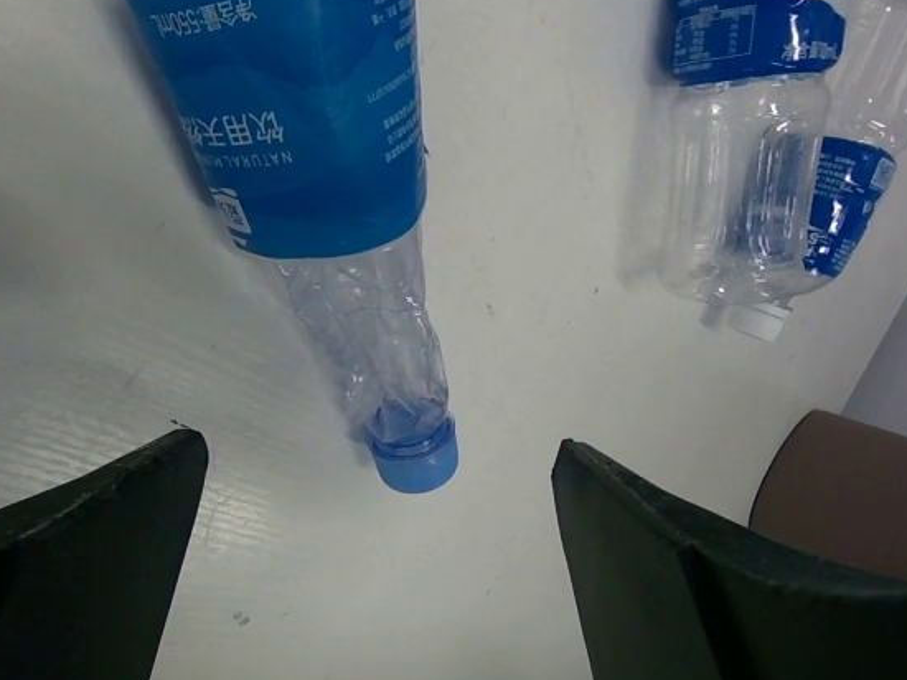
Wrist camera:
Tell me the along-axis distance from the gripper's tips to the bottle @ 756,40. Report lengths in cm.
Approx. 17.5 cm.
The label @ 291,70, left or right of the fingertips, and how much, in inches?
I'd say 0.7 in left.
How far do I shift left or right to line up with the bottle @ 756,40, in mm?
Something like 140 mm right.
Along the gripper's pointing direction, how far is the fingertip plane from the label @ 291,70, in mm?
About 49 mm, forward only.
